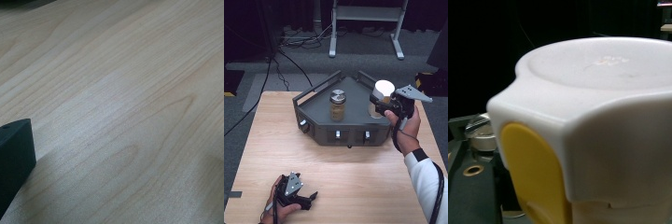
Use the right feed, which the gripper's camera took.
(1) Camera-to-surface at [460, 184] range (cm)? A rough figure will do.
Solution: 6 cm
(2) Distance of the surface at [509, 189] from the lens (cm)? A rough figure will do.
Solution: 8 cm
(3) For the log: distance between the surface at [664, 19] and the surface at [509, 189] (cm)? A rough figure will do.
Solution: 179 cm
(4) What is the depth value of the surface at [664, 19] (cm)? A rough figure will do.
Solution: 147 cm
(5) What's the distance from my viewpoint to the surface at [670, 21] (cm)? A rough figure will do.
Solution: 140 cm
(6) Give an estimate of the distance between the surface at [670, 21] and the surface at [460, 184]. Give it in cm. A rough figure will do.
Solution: 173 cm
